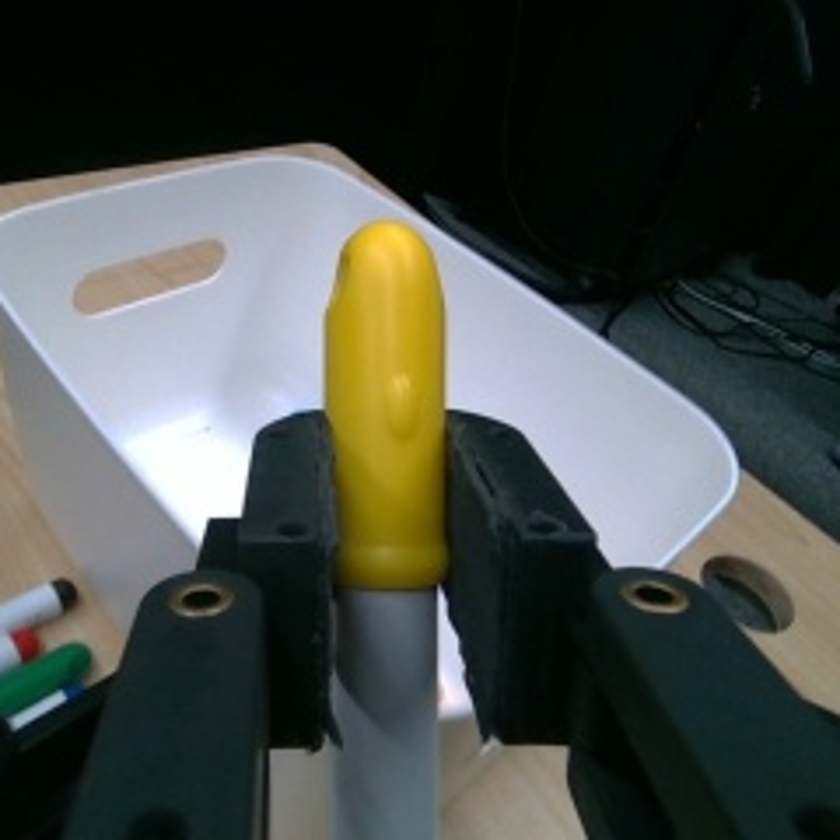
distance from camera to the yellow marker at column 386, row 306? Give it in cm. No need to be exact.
10

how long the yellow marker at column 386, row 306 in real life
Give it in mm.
51

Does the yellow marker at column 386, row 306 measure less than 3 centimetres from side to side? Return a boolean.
true

